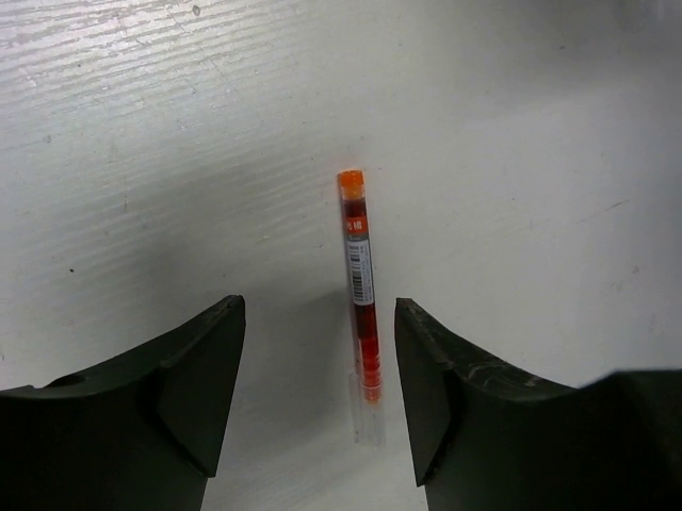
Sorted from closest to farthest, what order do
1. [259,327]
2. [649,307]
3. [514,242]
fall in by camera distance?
1. [259,327]
2. [514,242]
3. [649,307]

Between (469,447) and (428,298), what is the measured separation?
0.144m

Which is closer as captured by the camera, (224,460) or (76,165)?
(76,165)

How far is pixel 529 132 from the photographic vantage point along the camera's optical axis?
0.198 metres

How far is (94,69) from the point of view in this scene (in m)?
0.133

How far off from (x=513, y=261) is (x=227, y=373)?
16.0cm

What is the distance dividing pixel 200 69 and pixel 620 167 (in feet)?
0.720

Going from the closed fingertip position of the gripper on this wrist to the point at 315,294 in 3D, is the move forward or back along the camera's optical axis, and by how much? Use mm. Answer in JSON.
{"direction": "forward", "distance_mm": 35}

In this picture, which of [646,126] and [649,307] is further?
[649,307]

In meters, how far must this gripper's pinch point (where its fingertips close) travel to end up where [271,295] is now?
0.035

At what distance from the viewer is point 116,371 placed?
0.264ft

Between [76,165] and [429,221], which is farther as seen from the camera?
[429,221]

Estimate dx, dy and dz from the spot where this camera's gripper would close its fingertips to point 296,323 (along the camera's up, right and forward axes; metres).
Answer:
(-0.011, -0.011, 0.036)

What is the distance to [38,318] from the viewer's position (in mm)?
148

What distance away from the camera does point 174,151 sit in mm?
148

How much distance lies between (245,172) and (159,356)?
8.7 cm

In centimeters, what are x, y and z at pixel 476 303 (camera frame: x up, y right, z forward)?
(-2.3, 7.5, 21.9)

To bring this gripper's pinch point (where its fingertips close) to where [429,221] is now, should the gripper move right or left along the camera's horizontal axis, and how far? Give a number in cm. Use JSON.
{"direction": "right", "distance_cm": 5.0}

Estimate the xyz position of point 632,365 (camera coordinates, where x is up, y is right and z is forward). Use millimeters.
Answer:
(-73, 207, 286)

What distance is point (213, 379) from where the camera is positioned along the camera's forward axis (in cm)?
11.2

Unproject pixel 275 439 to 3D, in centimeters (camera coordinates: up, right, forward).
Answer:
(-8.6, -2.8, 20.0)

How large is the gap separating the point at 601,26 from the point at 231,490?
0.924 feet

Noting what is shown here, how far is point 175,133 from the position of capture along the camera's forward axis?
0.146 m

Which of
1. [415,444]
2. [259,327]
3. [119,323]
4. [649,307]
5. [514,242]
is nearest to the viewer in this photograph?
[415,444]

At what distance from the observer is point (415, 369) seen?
0.357ft

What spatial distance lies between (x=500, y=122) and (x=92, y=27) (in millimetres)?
164

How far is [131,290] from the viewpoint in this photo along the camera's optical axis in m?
0.157
